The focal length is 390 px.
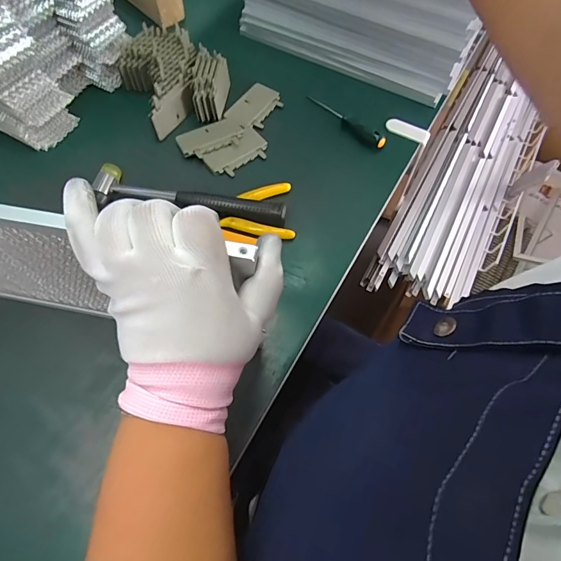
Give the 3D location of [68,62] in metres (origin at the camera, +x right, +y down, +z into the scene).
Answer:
(-0.292, -0.300, 0.535)

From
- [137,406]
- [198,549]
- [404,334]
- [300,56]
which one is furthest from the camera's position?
[300,56]

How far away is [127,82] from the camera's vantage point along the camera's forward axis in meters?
0.555

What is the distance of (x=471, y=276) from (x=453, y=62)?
338 millimetres

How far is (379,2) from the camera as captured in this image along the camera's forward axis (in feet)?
1.652

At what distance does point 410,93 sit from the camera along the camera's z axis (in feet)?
1.867

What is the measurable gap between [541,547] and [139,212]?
222mm

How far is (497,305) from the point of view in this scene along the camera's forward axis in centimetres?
20.8

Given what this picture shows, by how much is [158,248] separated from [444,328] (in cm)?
17.0

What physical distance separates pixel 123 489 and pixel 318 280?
29.4cm

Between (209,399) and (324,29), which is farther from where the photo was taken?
(324,29)

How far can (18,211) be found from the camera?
228mm

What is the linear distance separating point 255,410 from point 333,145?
0.361 meters

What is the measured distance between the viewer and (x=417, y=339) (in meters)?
0.236

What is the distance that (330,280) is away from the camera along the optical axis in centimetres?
44.8

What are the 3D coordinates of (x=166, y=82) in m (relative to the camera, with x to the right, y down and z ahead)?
(-0.149, -0.258, 0.508)

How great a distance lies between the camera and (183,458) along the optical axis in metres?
0.211

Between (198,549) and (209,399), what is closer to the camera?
(198,549)

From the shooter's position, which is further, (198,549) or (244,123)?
(244,123)

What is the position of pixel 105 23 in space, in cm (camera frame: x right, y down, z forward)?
(-23.1, -34.0, 51.4)

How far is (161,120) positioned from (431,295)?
18.39 inches

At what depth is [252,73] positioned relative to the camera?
0.665 meters

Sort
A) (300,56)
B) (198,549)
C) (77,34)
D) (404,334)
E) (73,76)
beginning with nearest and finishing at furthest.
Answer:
(198,549)
(404,334)
(77,34)
(73,76)
(300,56)
